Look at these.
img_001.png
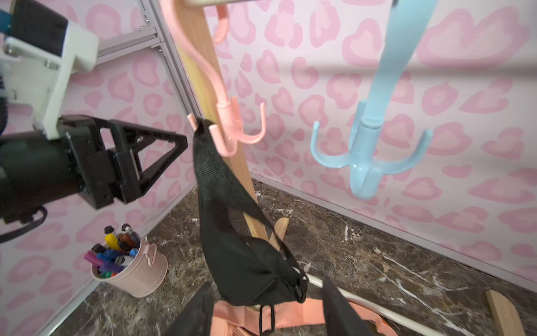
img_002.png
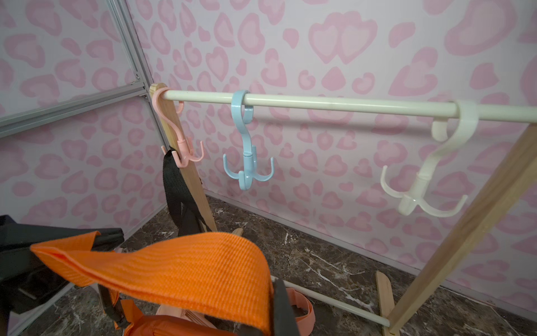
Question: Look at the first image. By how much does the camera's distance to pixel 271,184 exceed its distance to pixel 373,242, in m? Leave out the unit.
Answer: 0.171

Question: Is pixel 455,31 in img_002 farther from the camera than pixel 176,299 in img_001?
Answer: No

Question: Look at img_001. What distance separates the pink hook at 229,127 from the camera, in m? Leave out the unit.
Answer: 0.160

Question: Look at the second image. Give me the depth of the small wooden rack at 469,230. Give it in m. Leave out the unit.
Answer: 0.222

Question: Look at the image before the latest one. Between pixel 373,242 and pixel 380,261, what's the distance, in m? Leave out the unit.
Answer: 0.043

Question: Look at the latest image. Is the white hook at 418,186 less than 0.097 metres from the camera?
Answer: No

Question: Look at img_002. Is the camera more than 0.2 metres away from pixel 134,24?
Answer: Yes

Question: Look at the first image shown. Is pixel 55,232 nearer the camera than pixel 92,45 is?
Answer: No

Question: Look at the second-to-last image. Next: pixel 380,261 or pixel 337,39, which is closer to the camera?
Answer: pixel 337,39

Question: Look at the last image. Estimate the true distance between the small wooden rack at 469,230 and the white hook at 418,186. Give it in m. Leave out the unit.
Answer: 0.079

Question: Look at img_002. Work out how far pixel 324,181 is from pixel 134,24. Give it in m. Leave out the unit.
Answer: 0.702

